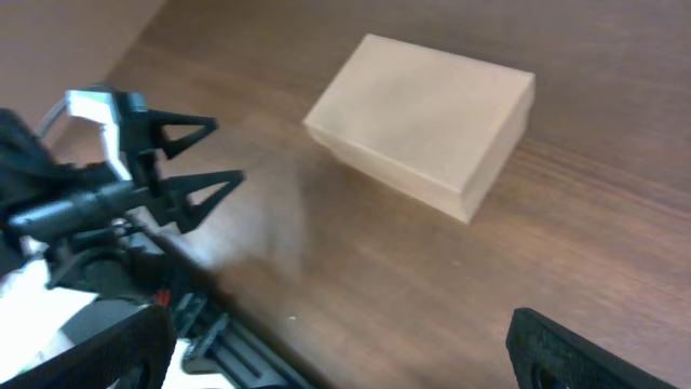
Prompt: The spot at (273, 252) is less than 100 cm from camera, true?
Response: Yes.

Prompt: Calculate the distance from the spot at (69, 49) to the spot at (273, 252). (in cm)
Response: Approximately 73.6 cm.

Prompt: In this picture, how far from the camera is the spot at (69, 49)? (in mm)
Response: Approximately 787 mm.

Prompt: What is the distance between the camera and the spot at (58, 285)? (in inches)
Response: Approximately 14.1 in.

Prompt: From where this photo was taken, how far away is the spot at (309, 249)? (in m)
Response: Approximately 0.453 m.

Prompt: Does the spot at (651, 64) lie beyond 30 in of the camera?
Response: No.

